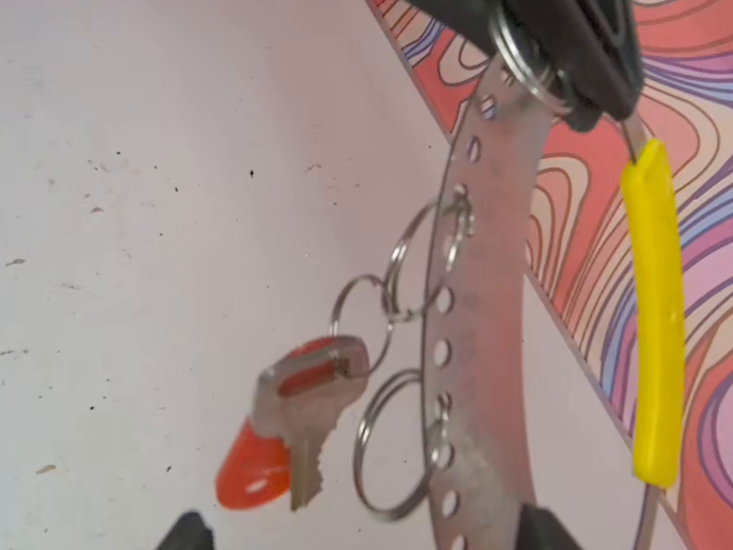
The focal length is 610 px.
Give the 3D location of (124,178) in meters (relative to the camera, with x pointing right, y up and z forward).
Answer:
(-0.186, 0.071, 0.454)

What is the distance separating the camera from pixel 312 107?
23.64 inches

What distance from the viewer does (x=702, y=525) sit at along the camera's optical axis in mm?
651

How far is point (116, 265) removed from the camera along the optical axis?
0.42 meters

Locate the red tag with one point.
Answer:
(254, 471)

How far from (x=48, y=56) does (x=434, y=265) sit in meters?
0.45

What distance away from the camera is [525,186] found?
13.5 centimetres

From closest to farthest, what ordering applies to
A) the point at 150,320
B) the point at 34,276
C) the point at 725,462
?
the point at 34,276 < the point at 150,320 < the point at 725,462

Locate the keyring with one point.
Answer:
(481, 317)

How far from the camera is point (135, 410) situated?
394mm

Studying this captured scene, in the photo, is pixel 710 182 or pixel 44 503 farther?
pixel 710 182

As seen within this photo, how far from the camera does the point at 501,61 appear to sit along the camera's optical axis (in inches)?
4.39

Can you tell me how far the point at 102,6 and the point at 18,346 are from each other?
298 millimetres

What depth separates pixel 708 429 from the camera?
24.54 inches

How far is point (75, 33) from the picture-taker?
19.04 inches

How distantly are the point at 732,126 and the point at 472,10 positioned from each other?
21.30 inches

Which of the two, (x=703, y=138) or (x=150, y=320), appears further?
(x=703, y=138)

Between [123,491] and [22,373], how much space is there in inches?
3.54

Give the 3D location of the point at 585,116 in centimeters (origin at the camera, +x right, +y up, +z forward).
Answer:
(4.5, 3.1, 12.2)
